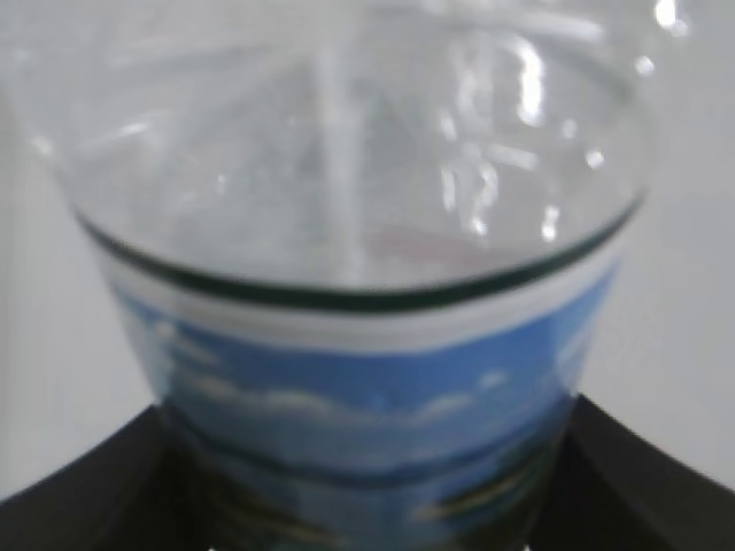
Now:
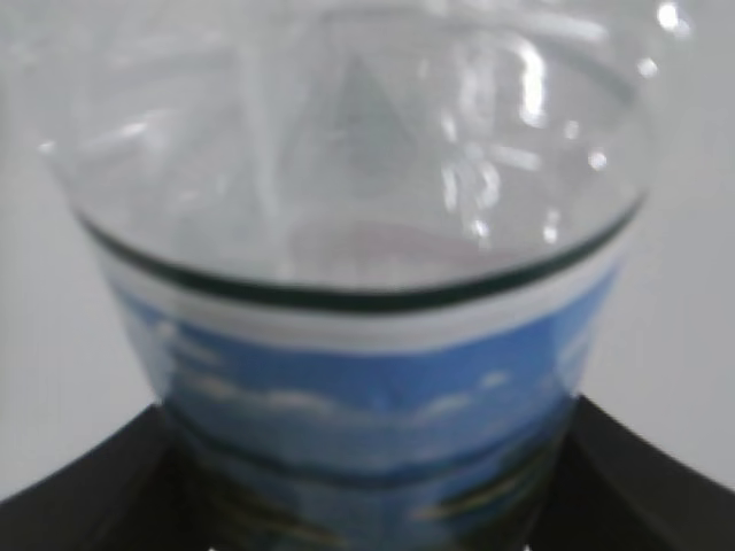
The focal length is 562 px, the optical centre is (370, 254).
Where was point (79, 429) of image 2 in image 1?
[87, 432]
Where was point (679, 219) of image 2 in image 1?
[684, 218]
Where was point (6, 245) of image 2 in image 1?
[13, 249]
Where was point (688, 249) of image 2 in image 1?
[694, 248]
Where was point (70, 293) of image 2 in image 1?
[77, 296]
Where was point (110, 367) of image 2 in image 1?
[117, 370]
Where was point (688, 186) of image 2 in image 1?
[693, 185]
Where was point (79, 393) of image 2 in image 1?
[87, 395]
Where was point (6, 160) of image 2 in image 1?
[13, 165]
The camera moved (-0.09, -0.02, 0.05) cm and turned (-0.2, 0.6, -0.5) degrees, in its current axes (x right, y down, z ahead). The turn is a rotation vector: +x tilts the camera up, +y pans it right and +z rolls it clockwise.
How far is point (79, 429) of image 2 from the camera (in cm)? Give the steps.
Match in image 1: (87, 432)
Lens distortion: small
Corrected for the turn = (87, 432) rotated by (0.2, -0.6, 0.5) degrees = (78, 428)
Disparity in x = 78 − 79 = -1 px, too small to triangulate
Depth by eye ≈ 37.7 cm
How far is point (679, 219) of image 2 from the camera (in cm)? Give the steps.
Match in image 1: (684, 218)
Lens distortion: small
Corrected for the turn = (684, 218) rotated by (0.2, -0.6, 0.5) degrees = (677, 219)
Disparity in x = 677 − 679 = -2 px, too small to triangulate
Depth by eye ≈ 32.5 cm
